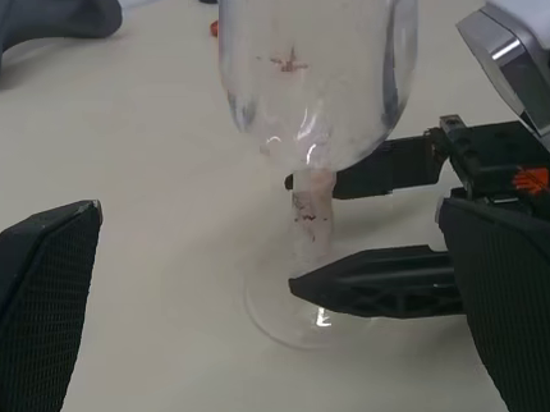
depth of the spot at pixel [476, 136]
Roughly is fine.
22 centimeters
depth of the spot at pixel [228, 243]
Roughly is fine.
29 centimeters
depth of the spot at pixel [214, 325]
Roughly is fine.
25 centimeters
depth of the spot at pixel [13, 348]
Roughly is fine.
6 centimeters
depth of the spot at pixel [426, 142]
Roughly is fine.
25 centimeters
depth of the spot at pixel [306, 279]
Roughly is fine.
21 centimeters
